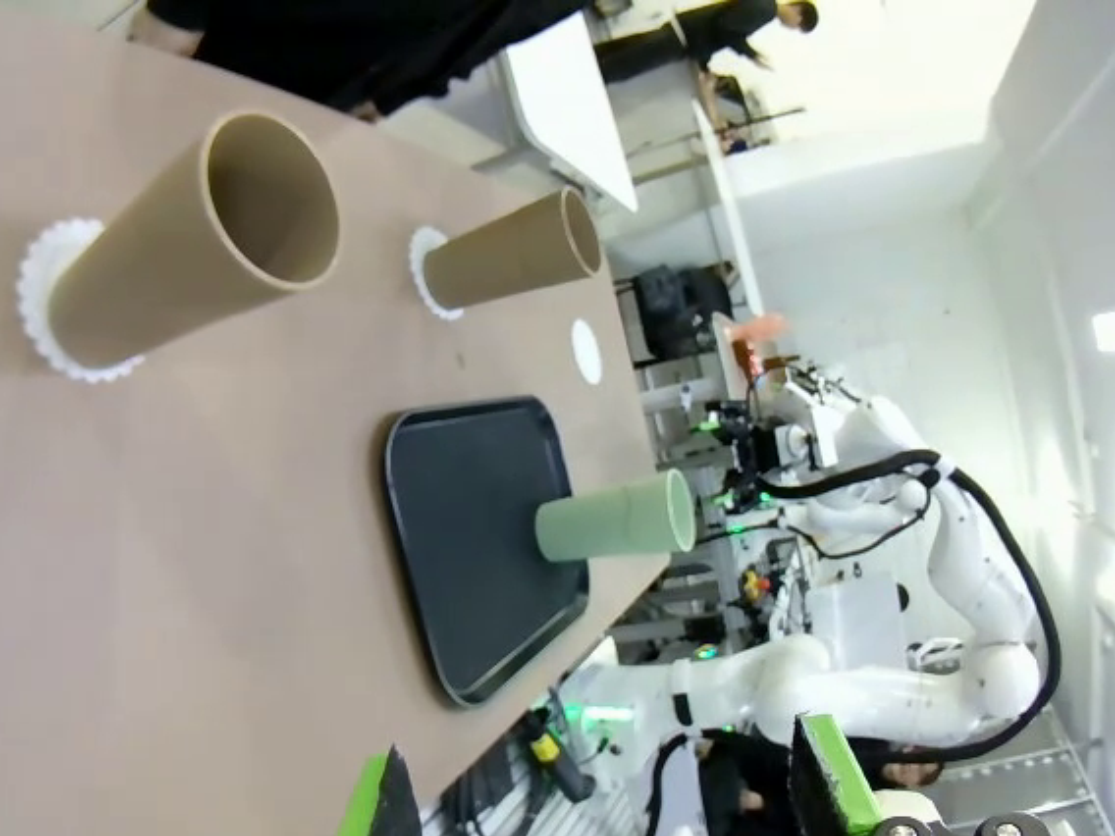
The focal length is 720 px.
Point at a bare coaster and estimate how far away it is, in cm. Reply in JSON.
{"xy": [587, 350], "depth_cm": 103.7}
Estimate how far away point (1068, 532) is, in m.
3.51
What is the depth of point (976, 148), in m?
3.33
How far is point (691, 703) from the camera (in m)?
1.05
